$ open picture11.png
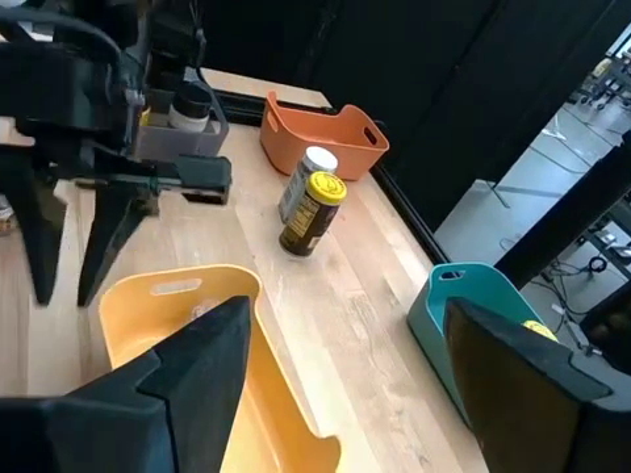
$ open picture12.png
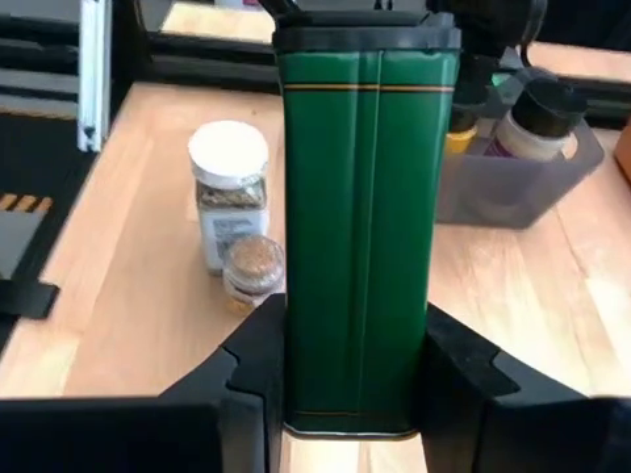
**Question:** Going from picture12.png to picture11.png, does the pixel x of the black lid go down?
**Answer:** Yes

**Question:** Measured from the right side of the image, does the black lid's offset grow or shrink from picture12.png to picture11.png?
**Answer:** Grow

